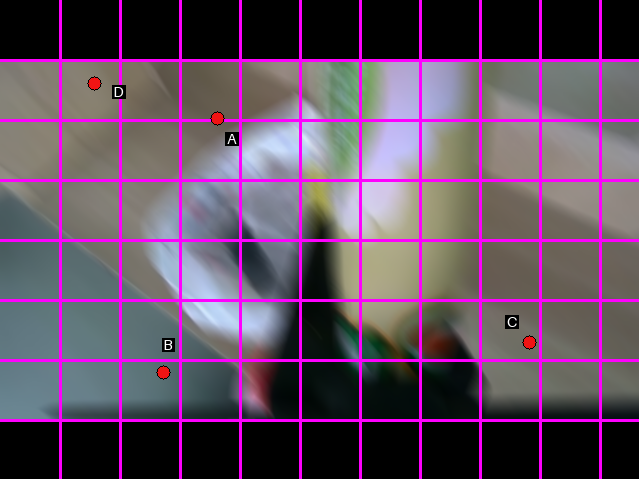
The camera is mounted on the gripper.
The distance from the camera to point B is 105 cm.
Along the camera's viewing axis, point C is 45 cm out.
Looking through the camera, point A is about 60 cm away.
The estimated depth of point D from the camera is 57 cm.
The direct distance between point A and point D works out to 22 cm.
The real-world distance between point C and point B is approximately 104 cm.
